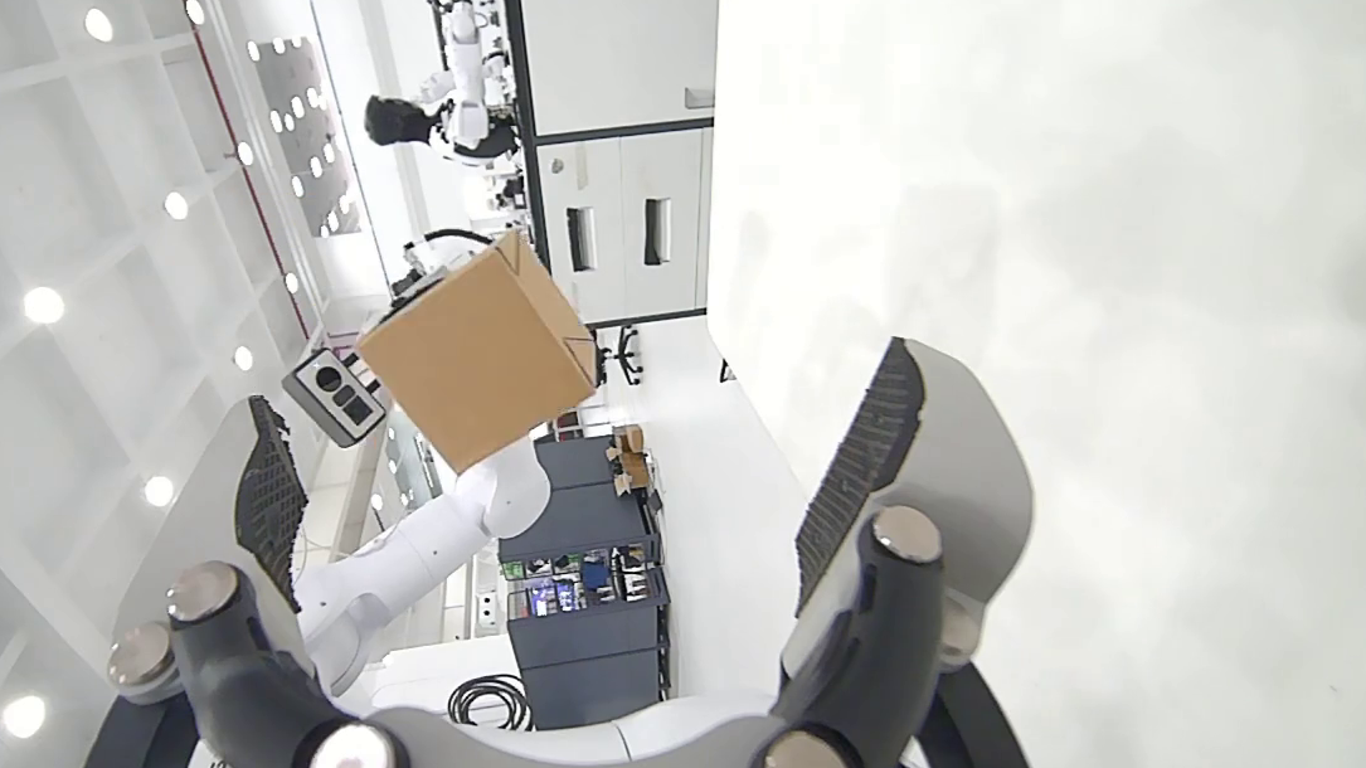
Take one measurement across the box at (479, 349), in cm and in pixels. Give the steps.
Real size ~ 7.9 cm
Edges: (435, 286), (534, 427)
Size in the image = sqrt((534 - 435)**2 + (427 - 286)**2) = 172 px
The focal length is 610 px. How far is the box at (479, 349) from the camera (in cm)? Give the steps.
Depth = focal length * real size / size in the image = 610 * 7.9 / 172 = 28.0 cm
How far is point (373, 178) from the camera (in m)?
5.851
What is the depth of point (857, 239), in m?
0.429
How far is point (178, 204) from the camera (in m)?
4.642
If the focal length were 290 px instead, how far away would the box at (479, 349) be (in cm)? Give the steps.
Depth = focal length * real size / size in the image = 290 * 7.9 / 172 = 13.3 cm
